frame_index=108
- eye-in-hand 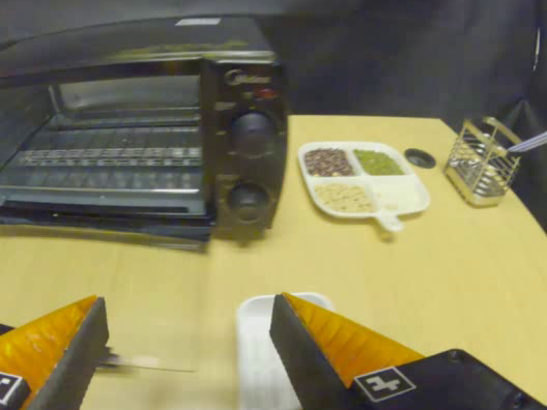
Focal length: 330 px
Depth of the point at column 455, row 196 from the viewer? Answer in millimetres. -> Approximately 428 mm
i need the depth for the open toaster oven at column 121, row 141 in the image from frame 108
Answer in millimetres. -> Approximately 394 mm
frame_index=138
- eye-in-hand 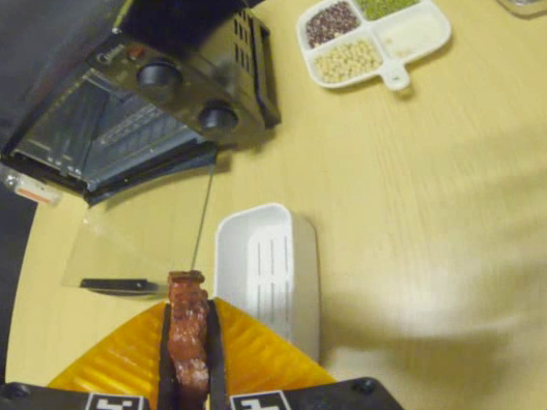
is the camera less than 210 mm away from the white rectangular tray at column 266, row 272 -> No
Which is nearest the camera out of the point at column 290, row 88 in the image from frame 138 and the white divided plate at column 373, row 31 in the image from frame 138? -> The white divided plate at column 373, row 31 in the image from frame 138
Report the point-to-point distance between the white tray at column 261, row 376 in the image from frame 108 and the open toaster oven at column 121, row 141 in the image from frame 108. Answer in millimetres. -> Approximately 357 mm
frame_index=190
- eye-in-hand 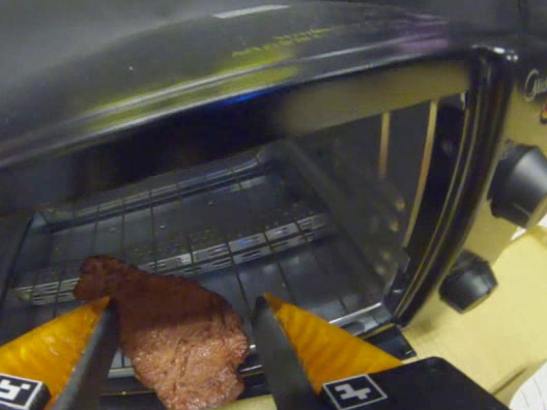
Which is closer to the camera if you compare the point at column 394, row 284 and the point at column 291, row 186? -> The point at column 394, row 284
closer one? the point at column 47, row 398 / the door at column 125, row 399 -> The point at column 47, row 398
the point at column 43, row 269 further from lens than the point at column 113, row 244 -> No
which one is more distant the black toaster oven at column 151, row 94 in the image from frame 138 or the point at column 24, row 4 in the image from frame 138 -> The point at column 24, row 4 in the image from frame 138
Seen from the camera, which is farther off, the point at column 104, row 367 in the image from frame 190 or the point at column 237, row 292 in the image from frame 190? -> The point at column 237, row 292 in the image from frame 190
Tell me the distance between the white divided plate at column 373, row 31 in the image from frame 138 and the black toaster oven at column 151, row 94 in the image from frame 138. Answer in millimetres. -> Approximately 233 mm
